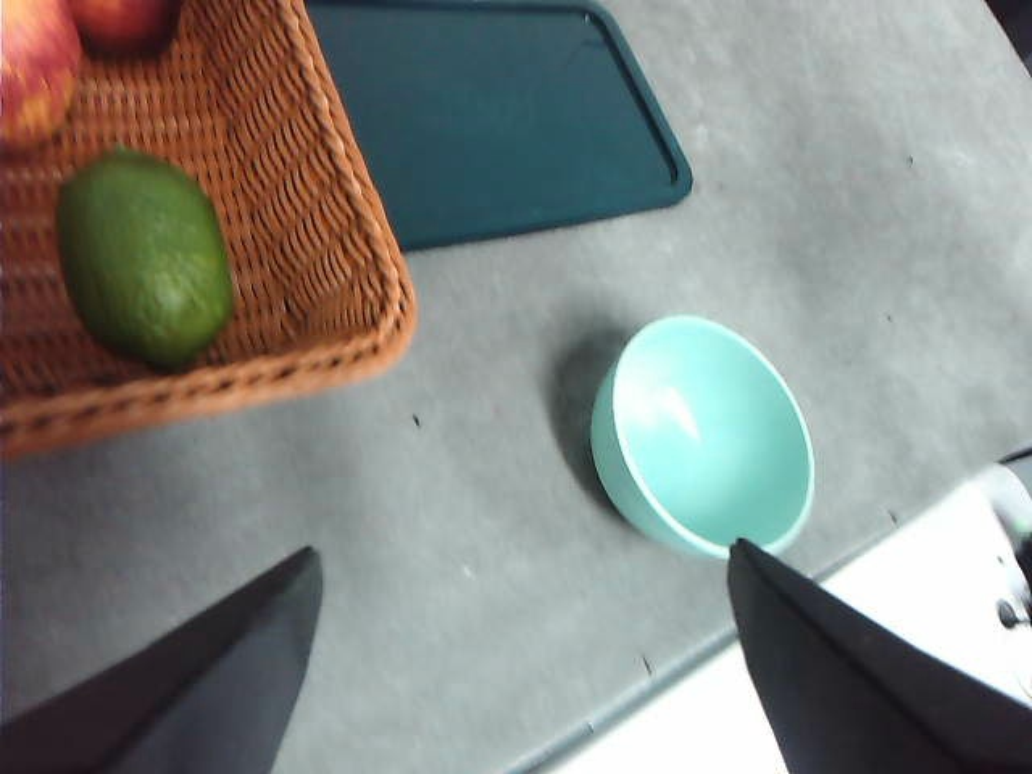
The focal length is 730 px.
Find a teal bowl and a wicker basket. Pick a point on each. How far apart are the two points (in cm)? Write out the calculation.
Teal bowl: pixel (700, 436), depth ≈ 40.8 cm
Wicker basket: pixel (237, 104), depth ≈ 33.9 cm
Gap in the image plane ≈ 27.9 cm
Depth gap = 40.8 - 33.9 = 6.9 cm
Total distance = √(gap in the image plane² + depth gap²) = √(27.9² + 6.9²) = 28.7 cm
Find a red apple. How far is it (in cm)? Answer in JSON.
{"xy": [41, 52], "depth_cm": 25.4}
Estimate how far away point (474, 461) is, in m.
0.346
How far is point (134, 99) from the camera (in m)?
0.329
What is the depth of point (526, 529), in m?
0.345
